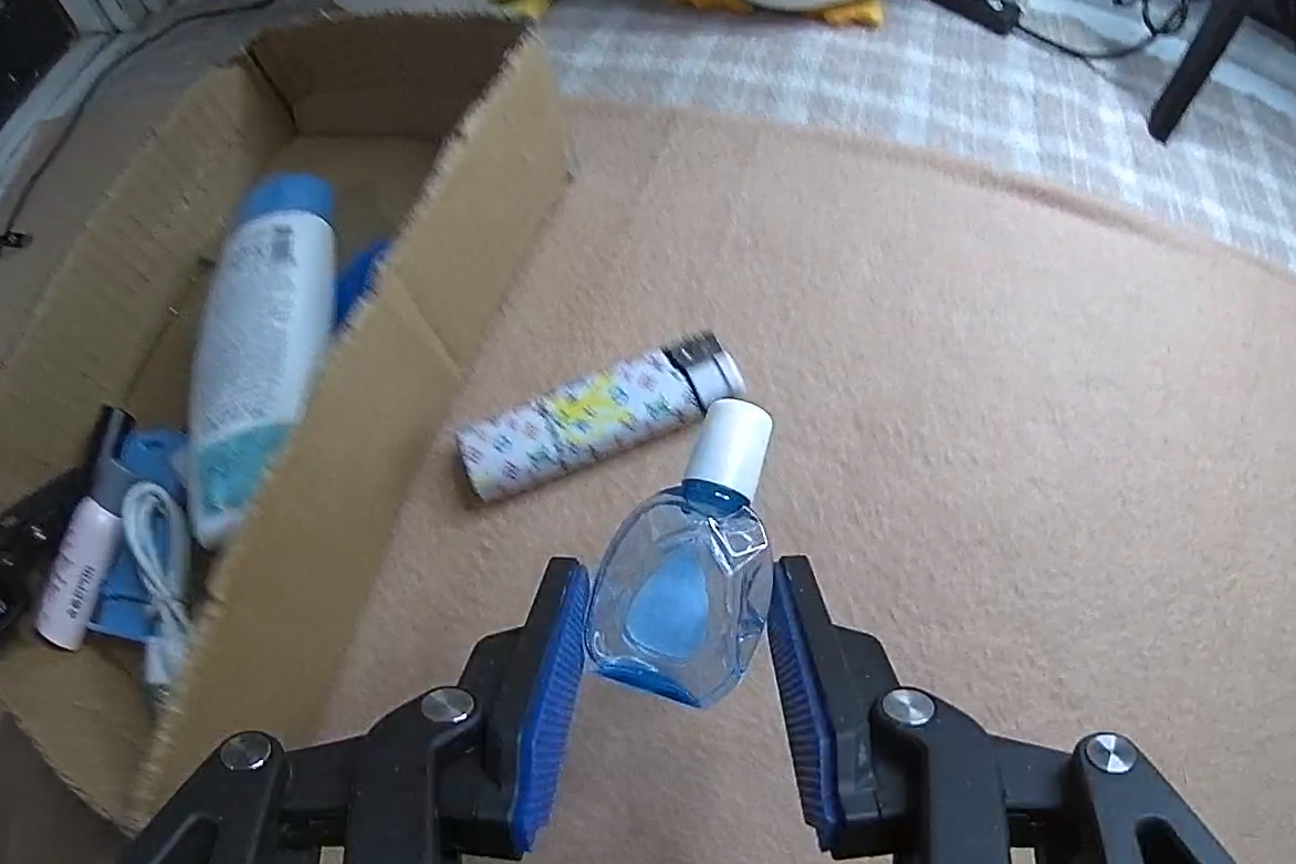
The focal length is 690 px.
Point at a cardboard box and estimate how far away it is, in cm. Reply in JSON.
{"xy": [436, 129], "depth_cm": 25.2}
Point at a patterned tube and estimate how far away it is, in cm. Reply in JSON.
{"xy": [614, 408], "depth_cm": 18.9}
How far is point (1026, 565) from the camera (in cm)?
16.9
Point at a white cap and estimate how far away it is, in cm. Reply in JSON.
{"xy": [730, 449], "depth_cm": 13.0}
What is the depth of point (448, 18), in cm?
20.3
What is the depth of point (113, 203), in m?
0.197
